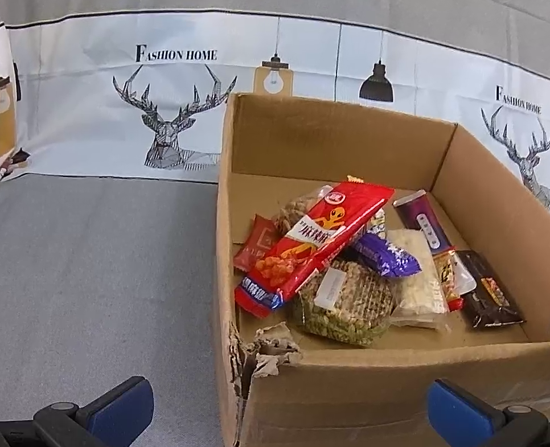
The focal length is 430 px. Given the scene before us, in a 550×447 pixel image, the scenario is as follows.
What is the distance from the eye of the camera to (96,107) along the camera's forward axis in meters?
0.591

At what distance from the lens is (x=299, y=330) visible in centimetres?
31.4

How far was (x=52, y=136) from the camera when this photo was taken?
58.0 cm

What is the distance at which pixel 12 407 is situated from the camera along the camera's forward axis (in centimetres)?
24.6

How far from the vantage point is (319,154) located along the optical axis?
49.7 cm

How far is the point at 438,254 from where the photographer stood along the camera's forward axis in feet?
1.257

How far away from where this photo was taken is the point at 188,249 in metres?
0.426

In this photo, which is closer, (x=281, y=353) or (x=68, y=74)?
(x=281, y=353)

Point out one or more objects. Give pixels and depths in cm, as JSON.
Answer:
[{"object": "grey-covered sofa", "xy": [48, 270], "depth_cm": 37.1}]

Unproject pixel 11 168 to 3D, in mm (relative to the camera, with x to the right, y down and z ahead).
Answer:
(-379, -91, 522)

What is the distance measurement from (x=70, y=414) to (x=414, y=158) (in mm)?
495

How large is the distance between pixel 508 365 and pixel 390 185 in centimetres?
35.5

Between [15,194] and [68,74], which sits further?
[68,74]

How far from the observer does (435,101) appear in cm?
67.1

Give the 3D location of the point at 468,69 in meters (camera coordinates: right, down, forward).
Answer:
(0.340, -0.286, 0.670)

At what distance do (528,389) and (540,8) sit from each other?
815 mm

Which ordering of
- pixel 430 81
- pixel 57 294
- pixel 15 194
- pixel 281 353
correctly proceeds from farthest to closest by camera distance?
pixel 430 81, pixel 15 194, pixel 57 294, pixel 281 353

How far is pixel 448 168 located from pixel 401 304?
256 millimetres
